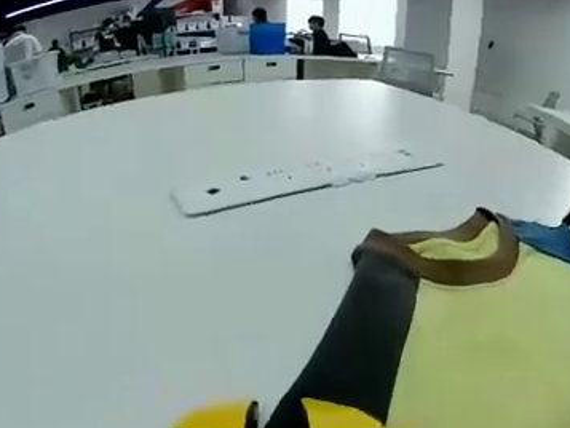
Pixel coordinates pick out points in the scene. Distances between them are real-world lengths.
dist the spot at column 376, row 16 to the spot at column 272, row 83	5310 millimetres
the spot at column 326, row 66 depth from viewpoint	3135 millimetres
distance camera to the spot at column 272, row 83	813 millimetres
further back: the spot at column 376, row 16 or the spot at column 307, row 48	The spot at column 376, row 16
